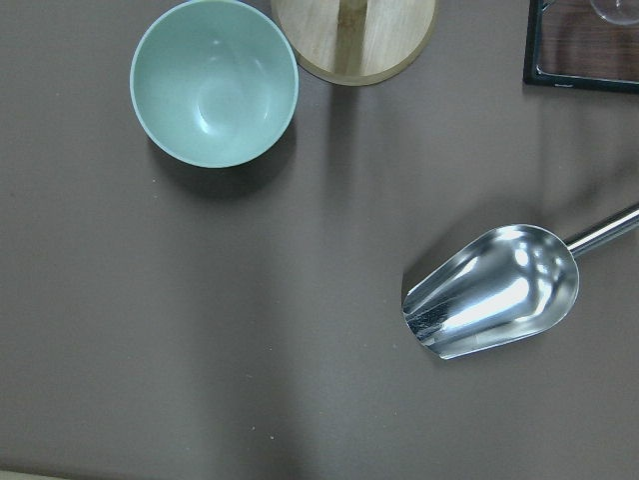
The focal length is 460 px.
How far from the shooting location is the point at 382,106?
1.404 ft

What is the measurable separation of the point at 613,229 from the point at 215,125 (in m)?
0.354

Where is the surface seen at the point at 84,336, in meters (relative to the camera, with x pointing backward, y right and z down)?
(-0.431, -0.221, 0.091)

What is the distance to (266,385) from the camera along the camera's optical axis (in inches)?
17.06

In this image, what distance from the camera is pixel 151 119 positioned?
0.381 m

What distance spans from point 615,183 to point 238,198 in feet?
1.159

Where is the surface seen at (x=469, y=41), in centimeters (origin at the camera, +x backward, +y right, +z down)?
(-42.7, 13.8, -18.2)

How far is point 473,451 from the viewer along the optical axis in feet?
1.433

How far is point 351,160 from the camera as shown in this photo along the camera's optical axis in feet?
1.408

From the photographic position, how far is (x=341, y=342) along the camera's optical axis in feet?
1.421

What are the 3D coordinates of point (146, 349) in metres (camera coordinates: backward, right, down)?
(-0.432, -0.163, 0.104)

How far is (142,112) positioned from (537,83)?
0.350 metres

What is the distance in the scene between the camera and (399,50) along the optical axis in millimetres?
417

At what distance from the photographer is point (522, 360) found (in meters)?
0.435

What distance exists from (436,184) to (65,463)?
17.20 inches

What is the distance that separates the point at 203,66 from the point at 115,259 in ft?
0.636

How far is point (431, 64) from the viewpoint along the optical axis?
42.8cm

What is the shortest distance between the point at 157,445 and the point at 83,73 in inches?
13.90
